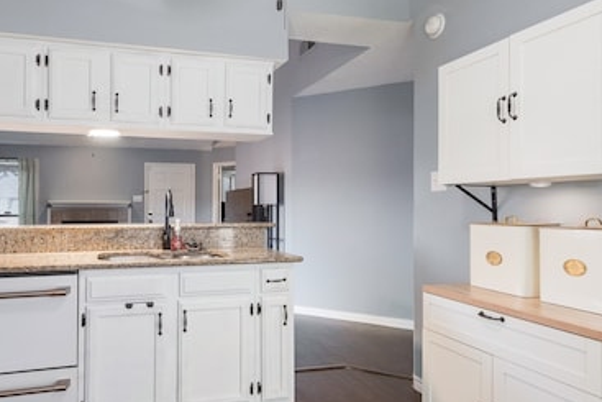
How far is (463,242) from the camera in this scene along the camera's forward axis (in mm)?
3108

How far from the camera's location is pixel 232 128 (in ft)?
9.80

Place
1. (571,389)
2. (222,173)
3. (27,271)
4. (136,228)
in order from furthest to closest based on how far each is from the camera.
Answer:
(222,173)
(136,228)
(27,271)
(571,389)

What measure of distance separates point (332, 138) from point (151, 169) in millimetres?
3183

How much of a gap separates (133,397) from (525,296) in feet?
6.47

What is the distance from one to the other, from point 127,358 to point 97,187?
16.1 ft

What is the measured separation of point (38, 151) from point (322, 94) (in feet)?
13.7

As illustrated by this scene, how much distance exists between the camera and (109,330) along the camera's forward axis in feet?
7.39

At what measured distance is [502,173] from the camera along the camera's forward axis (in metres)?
2.32

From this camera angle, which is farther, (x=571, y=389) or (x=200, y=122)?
(x=200, y=122)

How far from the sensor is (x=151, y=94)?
276cm

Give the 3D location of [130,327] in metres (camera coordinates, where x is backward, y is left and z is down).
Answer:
(-2.31, 0.92, 0.68)

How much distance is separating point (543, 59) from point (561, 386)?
1295 millimetres

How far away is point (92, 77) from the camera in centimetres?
262

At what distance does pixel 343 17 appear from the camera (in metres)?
3.41

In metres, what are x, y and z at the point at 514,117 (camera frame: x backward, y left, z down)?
(-2.26, -0.93, -0.37)

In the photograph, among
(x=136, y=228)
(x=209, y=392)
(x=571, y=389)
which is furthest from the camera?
(x=136, y=228)

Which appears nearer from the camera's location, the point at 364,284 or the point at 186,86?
the point at 186,86

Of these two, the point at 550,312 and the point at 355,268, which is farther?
the point at 355,268

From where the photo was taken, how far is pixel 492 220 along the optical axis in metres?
2.88

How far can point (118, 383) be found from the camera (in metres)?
2.27

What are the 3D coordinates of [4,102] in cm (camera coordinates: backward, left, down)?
(-238, 171, -57)

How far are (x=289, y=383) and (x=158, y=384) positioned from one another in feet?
2.57
